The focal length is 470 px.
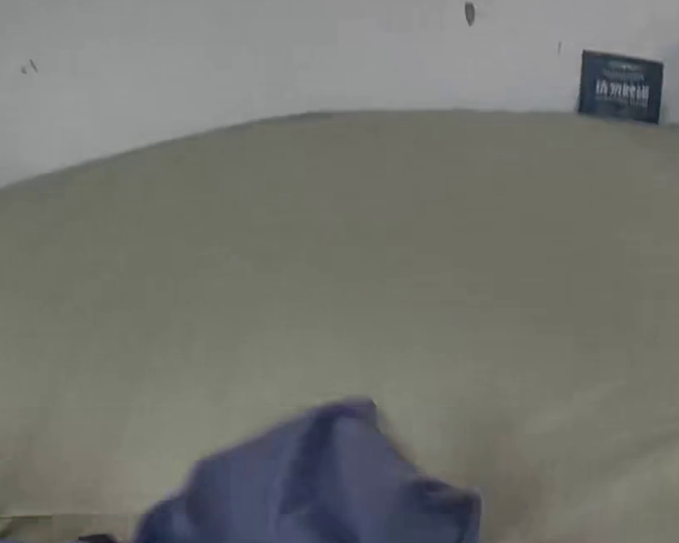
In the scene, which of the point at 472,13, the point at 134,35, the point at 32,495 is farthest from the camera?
the point at 134,35

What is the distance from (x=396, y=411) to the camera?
0.27 metres

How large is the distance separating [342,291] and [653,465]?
0.849 ft

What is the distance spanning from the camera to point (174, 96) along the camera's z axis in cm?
100.4

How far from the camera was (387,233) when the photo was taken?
0.46 m

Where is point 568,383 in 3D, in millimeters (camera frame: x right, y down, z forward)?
(143, 65, 266)

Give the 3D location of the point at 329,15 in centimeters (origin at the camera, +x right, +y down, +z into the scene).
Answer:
(-3.5, -51.2, 88.1)

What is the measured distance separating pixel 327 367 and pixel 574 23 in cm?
87.7

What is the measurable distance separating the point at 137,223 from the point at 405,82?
600mm

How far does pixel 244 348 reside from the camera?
34.2 cm

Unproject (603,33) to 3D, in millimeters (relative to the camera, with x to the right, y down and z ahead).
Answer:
(485, -512, 799)

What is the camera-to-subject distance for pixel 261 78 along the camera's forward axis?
0.97 metres

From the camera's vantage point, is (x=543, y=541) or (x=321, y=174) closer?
(x=543, y=541)

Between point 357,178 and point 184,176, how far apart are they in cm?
29.8

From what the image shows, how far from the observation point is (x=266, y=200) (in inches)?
22.56

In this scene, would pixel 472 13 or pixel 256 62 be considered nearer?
pixel 472 13

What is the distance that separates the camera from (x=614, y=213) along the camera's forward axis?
1.463 feet

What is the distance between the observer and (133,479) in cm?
26.0

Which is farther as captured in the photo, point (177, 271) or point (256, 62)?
point (256, 62)

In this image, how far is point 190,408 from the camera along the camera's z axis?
301 mm

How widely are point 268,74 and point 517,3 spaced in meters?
0.50

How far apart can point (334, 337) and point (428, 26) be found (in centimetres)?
76.9

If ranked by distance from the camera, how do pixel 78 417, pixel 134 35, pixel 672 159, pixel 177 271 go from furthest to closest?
pixel 134 35 > pixel 672 159 > pixel 177 271 > pixel 78 417
